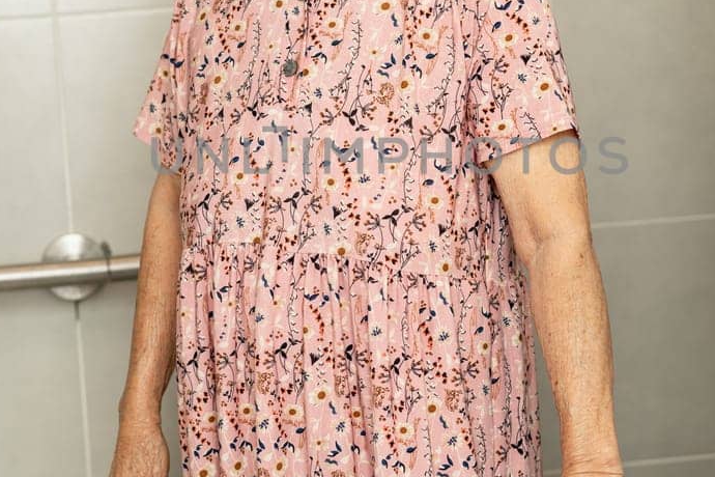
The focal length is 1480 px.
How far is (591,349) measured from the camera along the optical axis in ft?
4.48

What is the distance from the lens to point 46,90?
199 centimetres

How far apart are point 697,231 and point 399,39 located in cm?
78

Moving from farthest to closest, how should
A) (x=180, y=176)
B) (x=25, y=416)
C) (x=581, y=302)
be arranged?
1. (x=25, y=416)
2. (x=180, y=176)
3. (x=581, y=302)

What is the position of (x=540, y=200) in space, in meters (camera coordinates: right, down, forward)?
(0.17, -0.04, 1.40)

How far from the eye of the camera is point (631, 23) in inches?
80.1

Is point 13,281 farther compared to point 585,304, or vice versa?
point 13,281

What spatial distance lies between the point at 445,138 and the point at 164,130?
1.20 feet

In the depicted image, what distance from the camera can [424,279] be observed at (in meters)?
1.45

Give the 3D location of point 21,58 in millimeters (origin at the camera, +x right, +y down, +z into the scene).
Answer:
(-450, -241, 1982)

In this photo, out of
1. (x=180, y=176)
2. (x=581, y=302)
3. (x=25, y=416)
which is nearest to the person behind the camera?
(x=581, y=302)

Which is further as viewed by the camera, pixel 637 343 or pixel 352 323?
pixel 637 343

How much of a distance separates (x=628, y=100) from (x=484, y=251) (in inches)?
25.5

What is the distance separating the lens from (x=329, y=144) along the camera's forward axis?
1459 millimetres

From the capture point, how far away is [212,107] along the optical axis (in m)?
1.54

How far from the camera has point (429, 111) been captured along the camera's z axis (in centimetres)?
144

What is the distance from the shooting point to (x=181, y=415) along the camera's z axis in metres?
1.57

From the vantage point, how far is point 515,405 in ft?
4.96

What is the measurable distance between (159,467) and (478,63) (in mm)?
580

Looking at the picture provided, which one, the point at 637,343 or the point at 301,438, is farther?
the point at 637,343

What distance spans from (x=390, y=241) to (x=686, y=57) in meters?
0.78

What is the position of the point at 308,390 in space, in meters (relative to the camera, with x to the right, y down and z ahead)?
(-0.05, 0.15, 1.47)

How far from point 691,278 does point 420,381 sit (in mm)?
757
